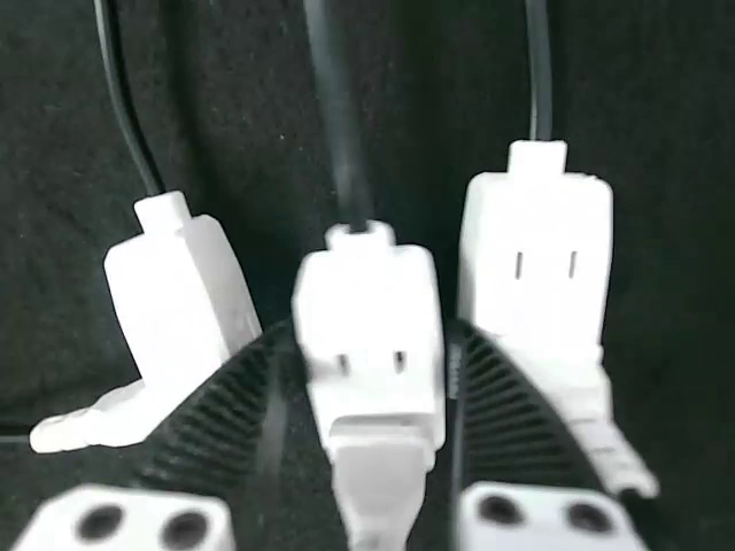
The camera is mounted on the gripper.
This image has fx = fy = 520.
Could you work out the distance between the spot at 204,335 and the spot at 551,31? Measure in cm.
It's about 10.0 centimetres.

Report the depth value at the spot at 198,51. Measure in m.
That's 0.115 metres.

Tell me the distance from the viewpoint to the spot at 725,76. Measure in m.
It's about 0.113 metres away.

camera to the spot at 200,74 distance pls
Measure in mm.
117 millimetres from the camera.

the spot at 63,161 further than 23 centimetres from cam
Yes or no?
no

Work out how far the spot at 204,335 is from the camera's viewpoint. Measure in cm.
It's roughly 11.3 centimetres from the lens.

